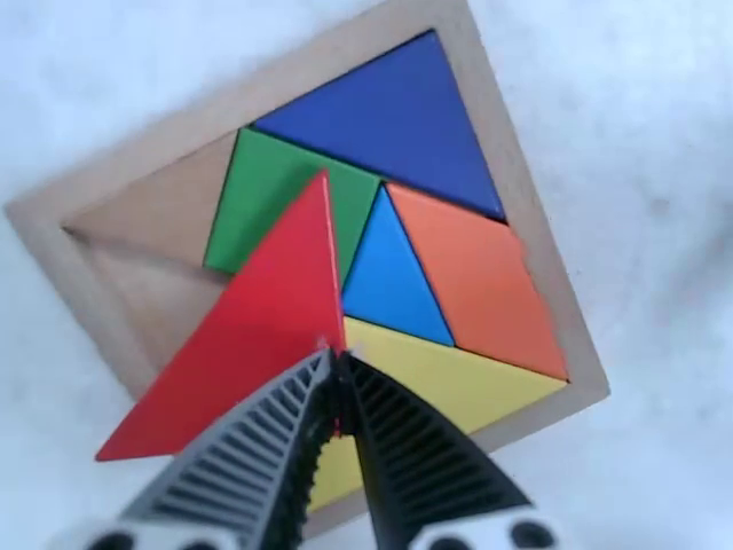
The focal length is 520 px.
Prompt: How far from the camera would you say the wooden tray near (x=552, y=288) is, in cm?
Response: around 14.2cm

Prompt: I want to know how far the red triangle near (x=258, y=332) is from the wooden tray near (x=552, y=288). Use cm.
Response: around 8.0cm

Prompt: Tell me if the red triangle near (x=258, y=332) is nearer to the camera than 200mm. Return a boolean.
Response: true

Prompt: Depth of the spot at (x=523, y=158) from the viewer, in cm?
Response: around 13.1cm

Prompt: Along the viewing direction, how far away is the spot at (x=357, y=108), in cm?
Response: around 12.6cm

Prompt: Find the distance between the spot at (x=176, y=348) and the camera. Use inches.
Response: around 5.6in

